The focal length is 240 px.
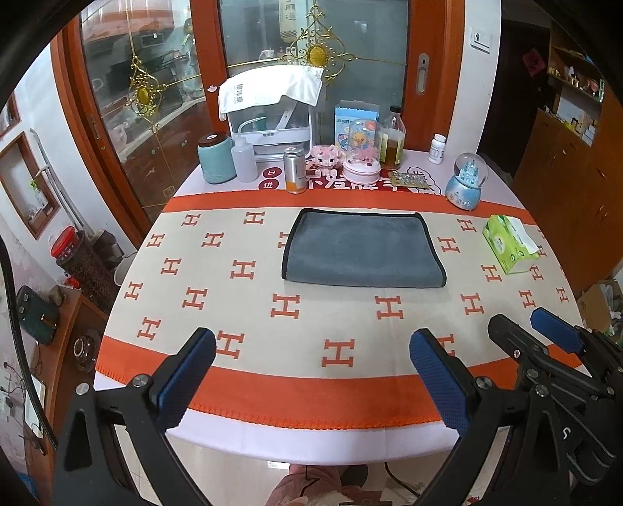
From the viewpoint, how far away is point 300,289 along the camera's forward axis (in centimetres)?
41.8

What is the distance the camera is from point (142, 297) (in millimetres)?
412

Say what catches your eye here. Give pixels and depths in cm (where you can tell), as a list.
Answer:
- white appliance (269,116): 59.3 cm
- green tissue box (510,243): 38.9 cm
- can (294,169): 54.3 cm
- snow globe (468,180): 50.0 cm
- teal canister (215,157): 58.2 cm
- glass bottle (393,138)

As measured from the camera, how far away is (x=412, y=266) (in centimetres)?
41.1

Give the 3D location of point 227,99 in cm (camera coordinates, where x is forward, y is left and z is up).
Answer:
(52.7, 23.2, 46.1)

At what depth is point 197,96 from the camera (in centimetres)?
68.0

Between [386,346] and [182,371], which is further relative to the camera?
[386,346]

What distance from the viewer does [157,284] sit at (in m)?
0.432

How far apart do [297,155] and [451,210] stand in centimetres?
41.7

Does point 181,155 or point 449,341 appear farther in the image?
point 181,155

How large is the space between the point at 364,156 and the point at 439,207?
238 mm

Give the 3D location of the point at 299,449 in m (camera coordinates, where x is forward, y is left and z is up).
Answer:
(0.253, 0.014, -0.253)

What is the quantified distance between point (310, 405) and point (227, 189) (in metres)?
0.575

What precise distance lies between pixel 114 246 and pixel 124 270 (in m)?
0.215

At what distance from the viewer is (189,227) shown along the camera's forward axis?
0.534 metres

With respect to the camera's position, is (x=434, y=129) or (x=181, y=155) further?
(x=181, y=155)

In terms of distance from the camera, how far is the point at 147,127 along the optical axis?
75.2cm

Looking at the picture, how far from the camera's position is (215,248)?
1.594ft
